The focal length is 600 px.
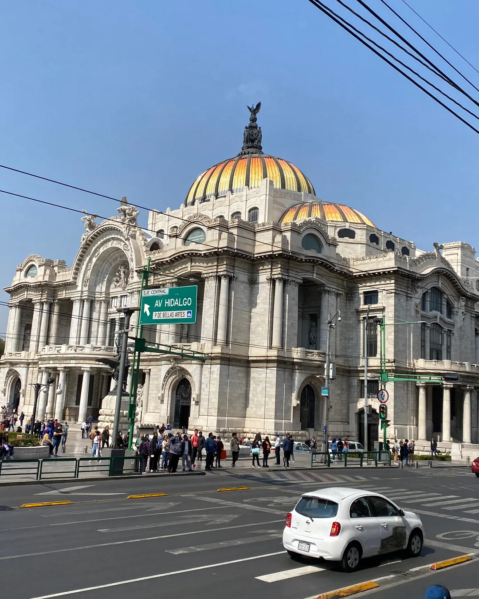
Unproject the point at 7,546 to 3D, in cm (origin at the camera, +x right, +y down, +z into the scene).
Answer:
(-458, 489, 1183)

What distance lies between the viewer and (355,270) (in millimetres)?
55125

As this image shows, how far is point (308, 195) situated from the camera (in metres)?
64.0

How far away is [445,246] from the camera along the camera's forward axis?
257 ft

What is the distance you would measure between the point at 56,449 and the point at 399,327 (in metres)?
31.6

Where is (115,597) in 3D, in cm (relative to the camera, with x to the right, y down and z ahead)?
(-183, 441, 885)

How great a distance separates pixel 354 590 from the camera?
9688 millimetres

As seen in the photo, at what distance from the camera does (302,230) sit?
51.6 metres

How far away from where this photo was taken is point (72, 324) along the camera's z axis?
66250 millimetres

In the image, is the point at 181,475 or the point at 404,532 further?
the point at 181,475

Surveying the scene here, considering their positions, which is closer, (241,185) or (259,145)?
(241,185)

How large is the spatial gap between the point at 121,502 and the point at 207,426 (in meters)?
28.0

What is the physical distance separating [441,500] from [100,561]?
14629 mm

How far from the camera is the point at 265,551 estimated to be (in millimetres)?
12367

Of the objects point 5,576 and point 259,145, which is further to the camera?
point 259,145

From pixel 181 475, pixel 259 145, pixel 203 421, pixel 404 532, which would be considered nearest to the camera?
pixel 404 532

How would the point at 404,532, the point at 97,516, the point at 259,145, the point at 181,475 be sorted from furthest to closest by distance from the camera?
the point at 259,145, the point at 181,475, the point at 97,516, the point at 404,532

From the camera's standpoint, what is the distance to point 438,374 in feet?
172

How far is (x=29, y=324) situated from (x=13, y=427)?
1103 inches

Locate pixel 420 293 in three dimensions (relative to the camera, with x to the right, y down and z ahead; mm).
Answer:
(16753, -595, 55312)

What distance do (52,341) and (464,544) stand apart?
61.5 m

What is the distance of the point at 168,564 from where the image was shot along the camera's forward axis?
430 inches

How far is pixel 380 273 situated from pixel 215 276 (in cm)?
1503
